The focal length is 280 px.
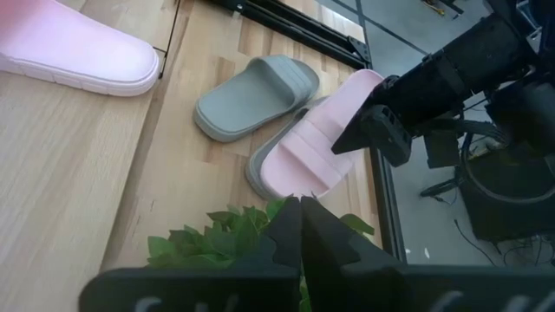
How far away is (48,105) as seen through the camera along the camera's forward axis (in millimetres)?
284

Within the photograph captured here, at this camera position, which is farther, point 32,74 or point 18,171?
point 32,74

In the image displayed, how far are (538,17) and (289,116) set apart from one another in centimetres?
32.3

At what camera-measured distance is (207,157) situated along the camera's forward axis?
15.45 inches

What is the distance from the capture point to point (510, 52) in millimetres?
237

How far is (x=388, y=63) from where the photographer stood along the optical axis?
105.92 inches

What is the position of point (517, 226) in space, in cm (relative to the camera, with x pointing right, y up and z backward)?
(160.2, -45.1, -183.6)

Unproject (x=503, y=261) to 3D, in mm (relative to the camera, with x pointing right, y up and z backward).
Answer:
(1690, -761, -2054)

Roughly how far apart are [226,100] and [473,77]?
299mm

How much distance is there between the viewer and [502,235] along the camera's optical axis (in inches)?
74.98

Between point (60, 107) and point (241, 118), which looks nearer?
point (60, 107)

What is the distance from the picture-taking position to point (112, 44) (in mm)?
310

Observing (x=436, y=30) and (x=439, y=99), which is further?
(x=436, y=30)

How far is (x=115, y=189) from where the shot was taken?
28.0 centimetres

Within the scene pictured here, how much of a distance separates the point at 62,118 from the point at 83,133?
0.084ft

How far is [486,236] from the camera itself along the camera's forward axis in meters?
1.991

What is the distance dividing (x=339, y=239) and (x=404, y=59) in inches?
130.20

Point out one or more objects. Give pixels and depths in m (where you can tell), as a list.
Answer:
- leafy plant (234, 238)
- grey slide (256, 168): 0.386 m
